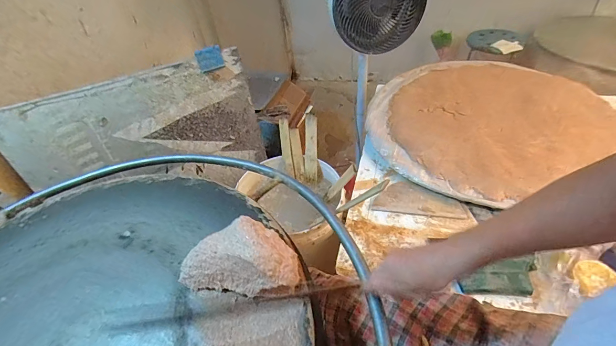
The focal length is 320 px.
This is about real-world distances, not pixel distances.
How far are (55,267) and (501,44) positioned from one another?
2.166 metres

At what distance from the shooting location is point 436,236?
706mm

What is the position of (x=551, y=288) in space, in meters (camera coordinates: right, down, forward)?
(0.447, 0.212, 0.587)

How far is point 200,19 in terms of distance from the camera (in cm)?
137.1

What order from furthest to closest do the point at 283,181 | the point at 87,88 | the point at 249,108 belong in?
the point at 249,108 > the point at 87,88 > the point at 283,181

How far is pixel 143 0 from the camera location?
3.823 feet

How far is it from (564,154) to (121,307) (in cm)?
99.3

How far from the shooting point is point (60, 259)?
1.674ft

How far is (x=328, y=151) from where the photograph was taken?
1.886m

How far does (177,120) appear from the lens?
893 mm

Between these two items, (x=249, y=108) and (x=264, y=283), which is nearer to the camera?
(x=264, y=283)

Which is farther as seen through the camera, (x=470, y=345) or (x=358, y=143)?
(x=358, y=143)

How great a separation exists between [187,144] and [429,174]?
0.677 meters

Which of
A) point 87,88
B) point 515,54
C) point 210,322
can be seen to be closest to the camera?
point 210,322

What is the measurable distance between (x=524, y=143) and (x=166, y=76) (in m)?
0.948

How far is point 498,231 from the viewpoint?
0.366 m

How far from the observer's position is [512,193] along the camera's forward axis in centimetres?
71.8

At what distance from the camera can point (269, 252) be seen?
0.423 metres

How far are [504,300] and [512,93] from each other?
2.199 ft

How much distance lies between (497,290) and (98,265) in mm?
690

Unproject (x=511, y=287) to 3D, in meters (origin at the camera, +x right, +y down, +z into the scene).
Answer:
(0.376, 0.212, 0.591)

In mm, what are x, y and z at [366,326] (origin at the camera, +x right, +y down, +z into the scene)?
(91, 239, 497)

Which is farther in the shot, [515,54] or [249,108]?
[515,54]
